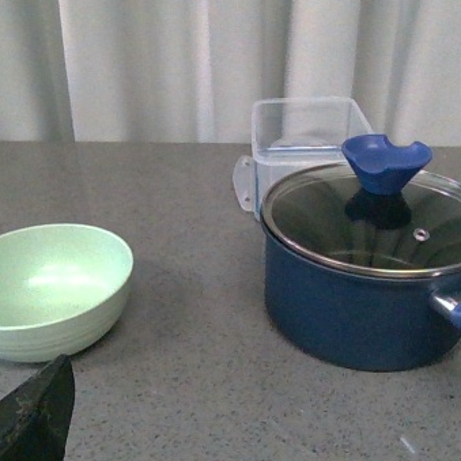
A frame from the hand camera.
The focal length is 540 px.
(1) How far ahead of the fingertips, in the direction they point, is the green bowl near (37, 290)?
A) 136.7 cm
B) 299.8 cm
C) 28.4 cm
D) 62.3 cm
Solution: C)
(2) Would the gripper have to move left or right to meet the green bowl near (37, 290)?
A) left
B) right
Solution: A)
